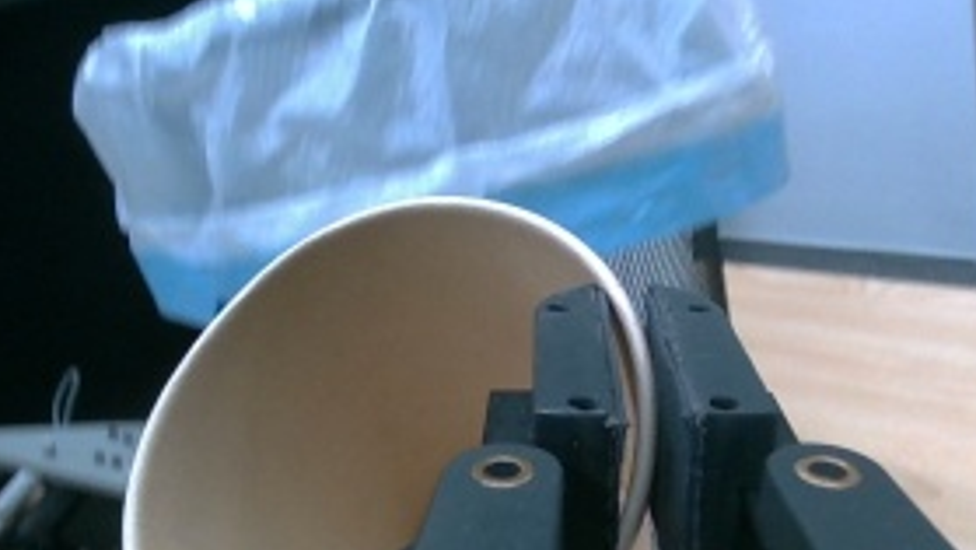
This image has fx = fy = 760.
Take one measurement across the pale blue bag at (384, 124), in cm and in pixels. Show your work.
True span ≈ 21.4 cm
Edge pixels: (112, 187), (764, 38)
Apparent span = √((764 - 112)² + (187 - 38)²) = 669 px
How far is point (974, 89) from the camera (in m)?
1.383
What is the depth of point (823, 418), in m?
0.415
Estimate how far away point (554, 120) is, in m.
0.204
